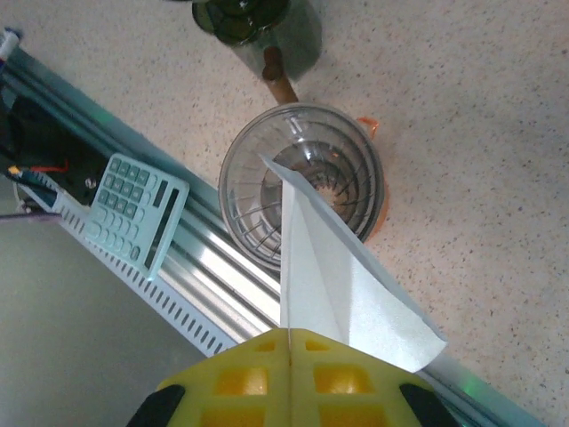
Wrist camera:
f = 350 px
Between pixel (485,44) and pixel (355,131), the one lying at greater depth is pixel (485,44).
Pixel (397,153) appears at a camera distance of 35.2 cm.
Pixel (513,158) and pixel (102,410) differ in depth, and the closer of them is pixel (513,158).
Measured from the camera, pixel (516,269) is 31.9 cm away.
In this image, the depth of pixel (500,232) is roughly 32.4 cm.
